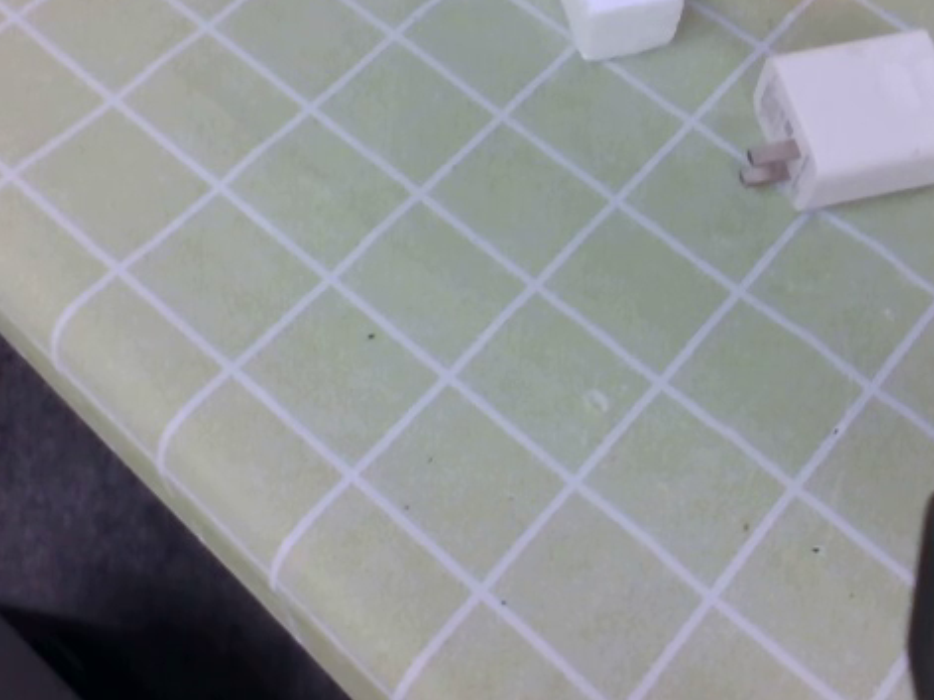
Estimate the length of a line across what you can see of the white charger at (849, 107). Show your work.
Actual size: about 4.9 cm
Endpoints: (838, 46), (866, 196)
Apparent size = sqrt((866 - 838)^2 + (196 - 46)^2) = 153 px
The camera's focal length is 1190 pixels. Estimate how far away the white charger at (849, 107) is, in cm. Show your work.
Distance = focal length * actual size / apparent size = 1190 * 4.9 / 153 = 38.1 cm
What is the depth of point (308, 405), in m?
0.352
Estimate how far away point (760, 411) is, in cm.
35.6
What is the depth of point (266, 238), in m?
0.376
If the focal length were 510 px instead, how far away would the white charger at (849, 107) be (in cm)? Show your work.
Distance = focal length * actual size / apparent size = 510 * 4.9 / 153 = 16.3 cm
